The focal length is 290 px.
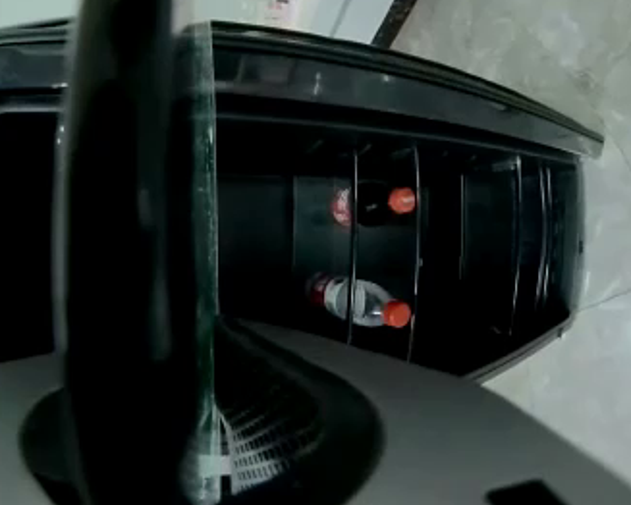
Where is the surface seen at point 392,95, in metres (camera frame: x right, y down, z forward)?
(0.083, -0.146, 0.269)

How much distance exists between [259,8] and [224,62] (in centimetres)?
122.2

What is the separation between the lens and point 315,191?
614mm

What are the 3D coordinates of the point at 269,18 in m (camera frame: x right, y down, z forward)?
(-0.136, -1.043, 1.052)

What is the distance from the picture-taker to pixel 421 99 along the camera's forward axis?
0.291 meters

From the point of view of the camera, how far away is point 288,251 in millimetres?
619

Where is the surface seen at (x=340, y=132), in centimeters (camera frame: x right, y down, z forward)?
(2.9, -11.5, 27.9)

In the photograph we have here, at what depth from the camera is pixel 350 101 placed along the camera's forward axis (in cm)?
25.3

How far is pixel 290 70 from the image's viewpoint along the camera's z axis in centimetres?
21.4

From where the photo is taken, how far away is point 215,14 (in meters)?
0.951

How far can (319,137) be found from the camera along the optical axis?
0.301 m

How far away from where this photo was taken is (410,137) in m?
0.315

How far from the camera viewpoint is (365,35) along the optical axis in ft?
3.654

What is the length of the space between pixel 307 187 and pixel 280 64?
1.309 feet
